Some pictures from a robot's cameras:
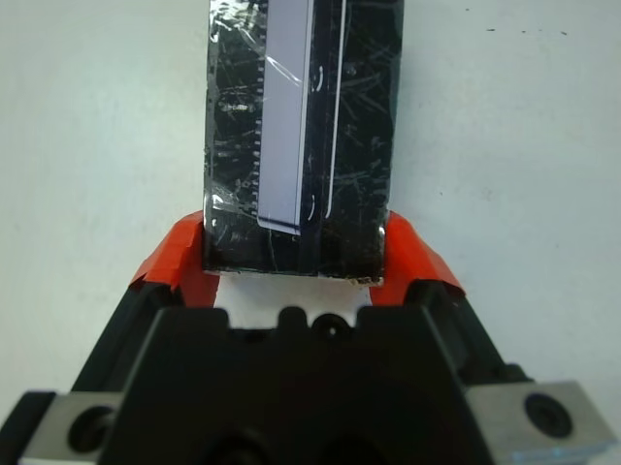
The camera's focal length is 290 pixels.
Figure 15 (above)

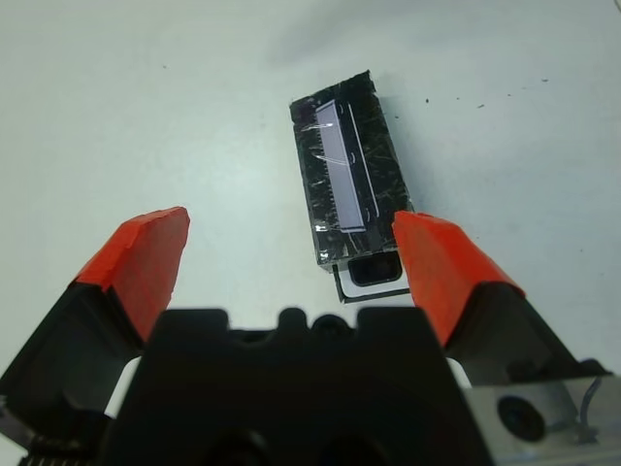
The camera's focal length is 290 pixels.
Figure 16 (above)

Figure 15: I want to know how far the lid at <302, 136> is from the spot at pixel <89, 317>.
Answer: ~11.0 cm
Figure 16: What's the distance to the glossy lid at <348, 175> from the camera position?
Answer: ~17.3 cm
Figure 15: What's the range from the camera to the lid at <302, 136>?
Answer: ~9.3 cm
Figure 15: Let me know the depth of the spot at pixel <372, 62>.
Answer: ~9.1 cm
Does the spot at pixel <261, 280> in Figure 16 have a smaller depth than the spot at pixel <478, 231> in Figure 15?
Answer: No
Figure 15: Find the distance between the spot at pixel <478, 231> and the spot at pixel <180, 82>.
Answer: ~14.1 cm
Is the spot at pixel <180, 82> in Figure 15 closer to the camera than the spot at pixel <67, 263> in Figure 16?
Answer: Yes
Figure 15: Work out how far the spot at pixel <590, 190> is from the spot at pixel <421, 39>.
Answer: ~9.7 cm
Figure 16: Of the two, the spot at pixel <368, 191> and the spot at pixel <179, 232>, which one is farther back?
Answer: The spot at pixel <368, 191>
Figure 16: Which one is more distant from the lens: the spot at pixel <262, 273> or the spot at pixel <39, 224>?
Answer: The spot at pixel <39, 224>
